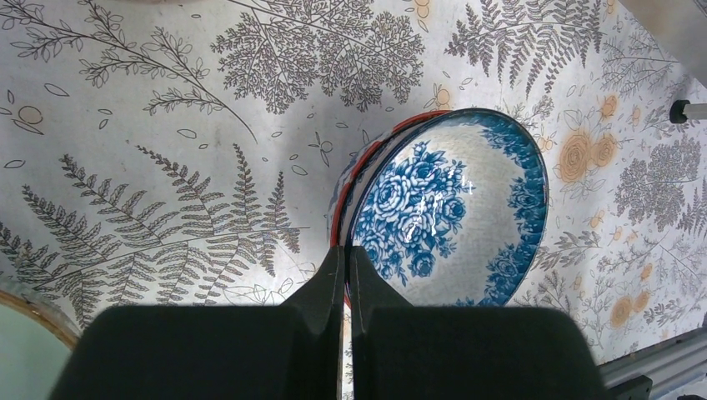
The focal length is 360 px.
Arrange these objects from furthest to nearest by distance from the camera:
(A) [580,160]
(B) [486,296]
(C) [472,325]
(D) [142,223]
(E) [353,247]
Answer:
(A) [580,160] > (B) [486,296] > (D) [142,223] > (E) [353,247] > (C) [472,325]

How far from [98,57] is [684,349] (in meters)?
0.730

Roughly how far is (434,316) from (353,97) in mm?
186

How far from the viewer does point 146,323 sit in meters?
0.034

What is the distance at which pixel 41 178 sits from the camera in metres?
0.152

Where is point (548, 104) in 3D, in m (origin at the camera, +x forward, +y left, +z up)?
(0.276, -0.149, 0.077)

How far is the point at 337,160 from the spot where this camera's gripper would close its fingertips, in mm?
75

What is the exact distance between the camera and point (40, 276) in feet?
0.524

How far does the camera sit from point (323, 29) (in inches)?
7.46

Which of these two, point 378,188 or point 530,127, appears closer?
point 378,188

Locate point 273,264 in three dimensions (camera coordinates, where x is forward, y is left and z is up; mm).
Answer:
(207, 47, -35)

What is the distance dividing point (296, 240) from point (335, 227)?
6.1 centimetres

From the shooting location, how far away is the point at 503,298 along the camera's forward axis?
19.5 cm

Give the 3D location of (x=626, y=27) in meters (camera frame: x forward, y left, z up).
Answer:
(0.296, -0.227, 0.148)

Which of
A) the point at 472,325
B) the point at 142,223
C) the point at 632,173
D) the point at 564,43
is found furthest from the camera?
the point at 632,173

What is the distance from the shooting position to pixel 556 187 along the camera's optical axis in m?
0.303

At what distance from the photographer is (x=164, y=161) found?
17.1 cm

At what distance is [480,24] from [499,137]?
10.6 cm

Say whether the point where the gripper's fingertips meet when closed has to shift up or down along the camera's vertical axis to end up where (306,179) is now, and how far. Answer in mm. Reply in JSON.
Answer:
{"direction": "up", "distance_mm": 32}

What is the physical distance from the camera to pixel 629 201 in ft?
1.174

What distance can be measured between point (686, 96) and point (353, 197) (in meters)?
0.413

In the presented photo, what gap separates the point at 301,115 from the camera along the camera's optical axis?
0.195 m

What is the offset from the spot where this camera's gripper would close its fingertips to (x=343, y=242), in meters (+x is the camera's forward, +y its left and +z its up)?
(-0.007, 0.002, 0.004)

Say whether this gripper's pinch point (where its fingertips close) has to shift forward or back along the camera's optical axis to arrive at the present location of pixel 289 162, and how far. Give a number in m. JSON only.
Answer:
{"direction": "forward", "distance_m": 0.048}

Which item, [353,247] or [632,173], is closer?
[353,247]

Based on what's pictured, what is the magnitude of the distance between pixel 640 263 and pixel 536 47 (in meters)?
0.296
